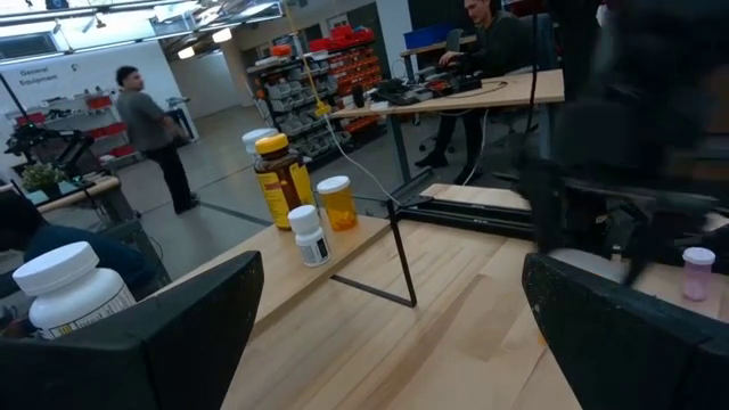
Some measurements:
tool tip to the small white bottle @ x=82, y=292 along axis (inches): 6.0
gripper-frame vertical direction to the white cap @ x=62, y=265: down
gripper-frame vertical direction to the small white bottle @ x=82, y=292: down
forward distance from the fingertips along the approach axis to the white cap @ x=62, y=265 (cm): 15.2
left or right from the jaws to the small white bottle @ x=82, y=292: left
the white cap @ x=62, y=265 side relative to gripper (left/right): left
